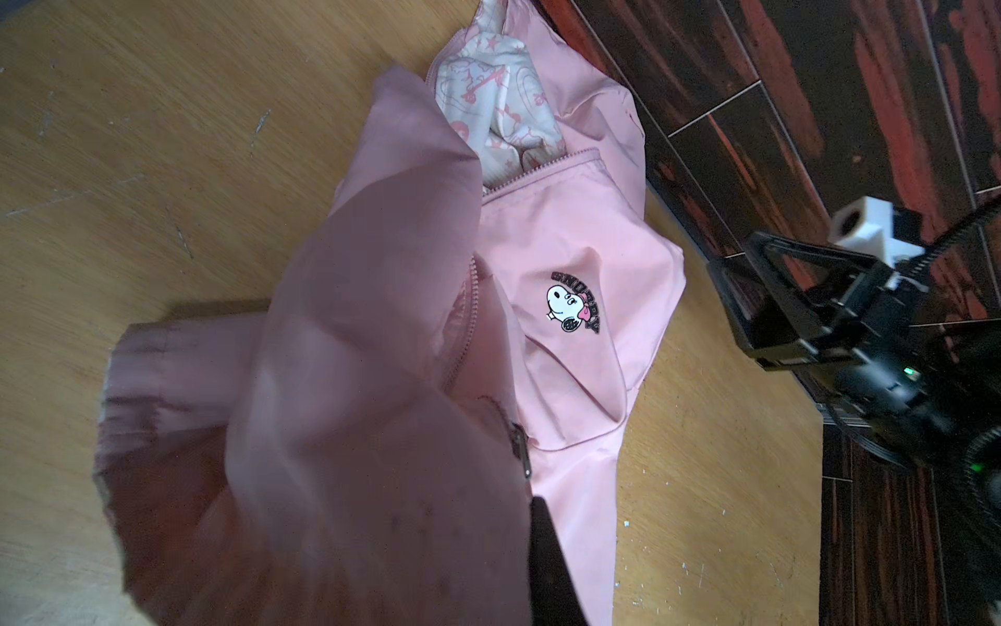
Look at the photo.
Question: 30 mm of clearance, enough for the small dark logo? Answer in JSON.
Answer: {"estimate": false}

